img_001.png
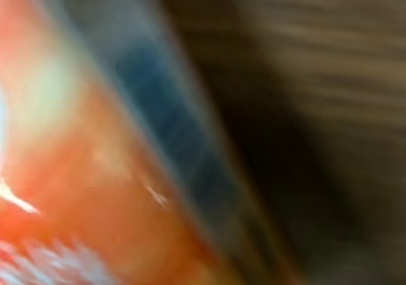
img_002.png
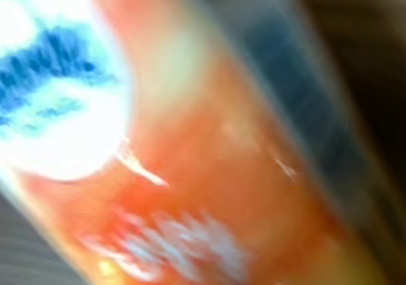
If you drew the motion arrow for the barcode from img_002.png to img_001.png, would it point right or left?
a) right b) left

b)

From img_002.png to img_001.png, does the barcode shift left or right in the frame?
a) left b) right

a)

